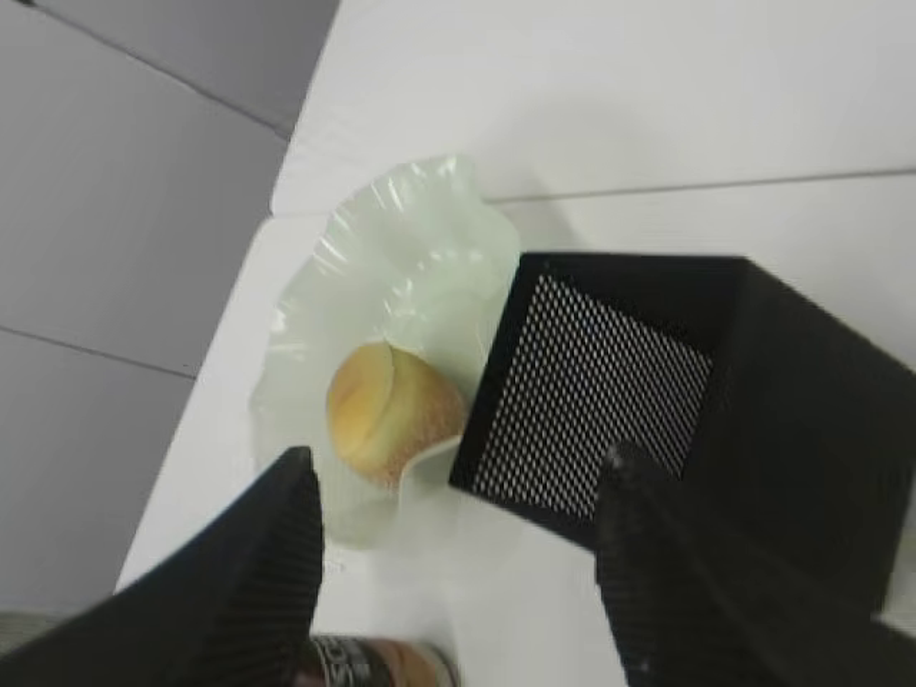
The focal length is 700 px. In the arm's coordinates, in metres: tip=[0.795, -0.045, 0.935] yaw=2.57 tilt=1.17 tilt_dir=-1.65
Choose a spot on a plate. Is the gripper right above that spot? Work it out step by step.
Plate: at (411, 265)
Where the gripper would land: (829, 570)
Gap right in the picture ~ -0.194 m
Gap up in the picture ~ 0.204 m
Picture right, in the arm's axes = (cos(yaw), sin(yaw)) = (cos(2.57), sin(2.57)) = (-0.841, 0.541)
Picture up, in the arm's axes = (-sin(yaw), cos(yaw)) = (-0.541, -0.841)
Move = gap right * picture right + gap up * picture up = -0.194 * (-0.841, 0.541) + 0.204 * (-0.541, -0.841) = (0.053, -0.277) m
Target = tip + move = (0.795, -0.045) + (0.053, -0.277) = (0.848, -0.322) m
Distance to move = sqrt(0.053**2 + (-0.277)**2) = 0.282 m
Lined up (within 0.02 m)? 0.282 >= 0.02, so no
